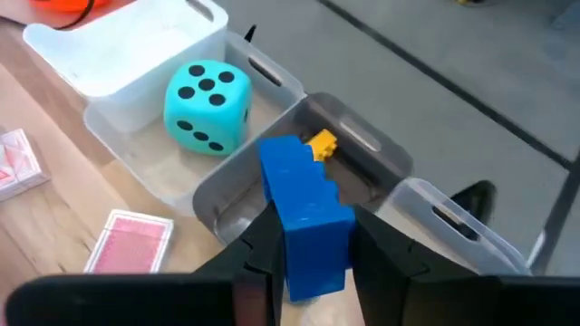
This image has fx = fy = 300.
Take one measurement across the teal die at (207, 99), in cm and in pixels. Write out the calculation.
Actual size ≈ 10.6 cm
Endpoints: (199, 152), (214, 60)
Size in the image = √((214 − 199)² + (152 − 60)²) = 93 px
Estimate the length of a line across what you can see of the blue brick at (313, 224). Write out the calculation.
Actual size ≈ 6.3 cm
Endpoints: (292, 136), (330, 292)
Size in the image = √((330 − 292)² + (292 − 136)²) = 161 px
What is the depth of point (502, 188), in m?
1.431
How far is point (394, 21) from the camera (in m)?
1.953
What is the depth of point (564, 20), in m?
2.153
